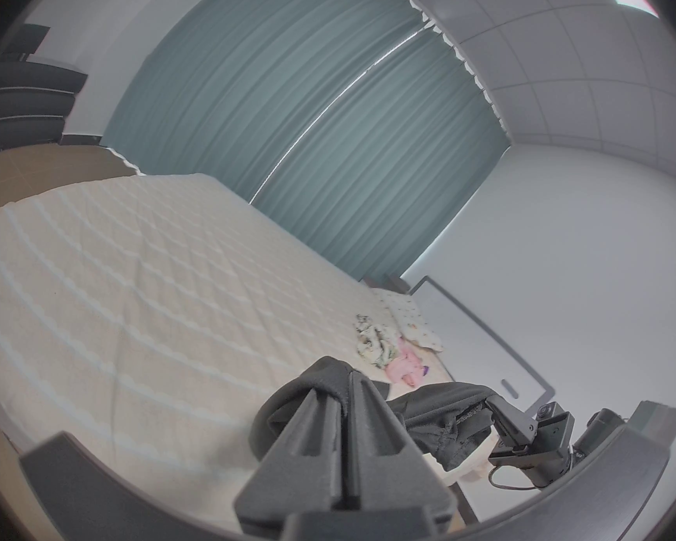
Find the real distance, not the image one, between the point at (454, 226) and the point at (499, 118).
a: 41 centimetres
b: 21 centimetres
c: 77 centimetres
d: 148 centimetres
d

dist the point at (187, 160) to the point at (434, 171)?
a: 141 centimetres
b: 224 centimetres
b

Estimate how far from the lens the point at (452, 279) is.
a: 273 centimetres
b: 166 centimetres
b

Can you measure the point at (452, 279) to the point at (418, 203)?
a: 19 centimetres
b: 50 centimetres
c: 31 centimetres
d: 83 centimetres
d

